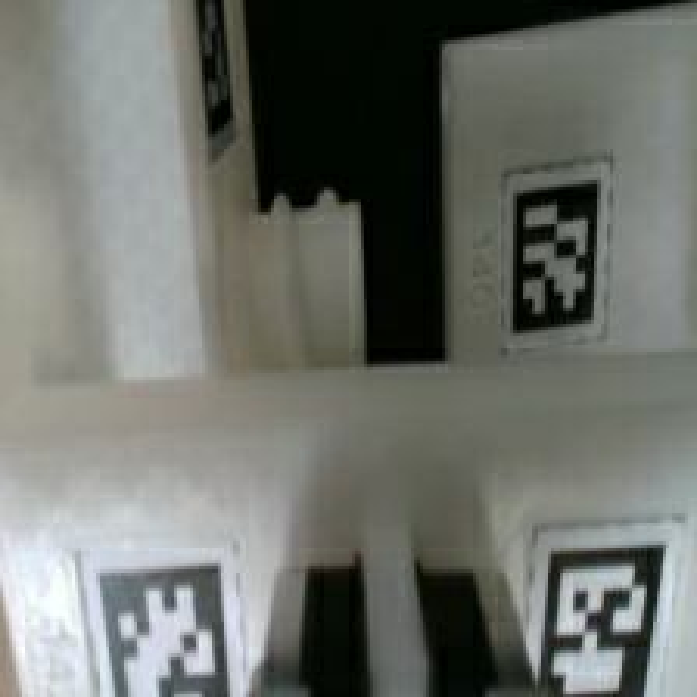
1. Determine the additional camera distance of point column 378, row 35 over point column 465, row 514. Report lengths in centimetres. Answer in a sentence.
The depth of point column 378, row 35 minus the depth of point column 465, row 514 comes out to 4.4 cm.
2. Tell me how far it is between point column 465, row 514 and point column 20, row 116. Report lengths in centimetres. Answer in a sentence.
Going straight from point column 465, row 514 to point column 20, row 116 covers 11.8 cm.
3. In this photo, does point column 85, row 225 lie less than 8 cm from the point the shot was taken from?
no
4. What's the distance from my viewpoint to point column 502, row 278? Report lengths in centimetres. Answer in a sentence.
Measured from the camera, point column 502, row 278 is 12.1 cm away.
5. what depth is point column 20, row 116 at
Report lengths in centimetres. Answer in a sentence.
The camera depth at point column 20, row 116 is 12.0 cm.
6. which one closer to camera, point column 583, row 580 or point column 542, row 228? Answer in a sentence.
Of point column 583, row 580 and point column 542, row 228, the one in front from the camera's view is point column 583, row 580.
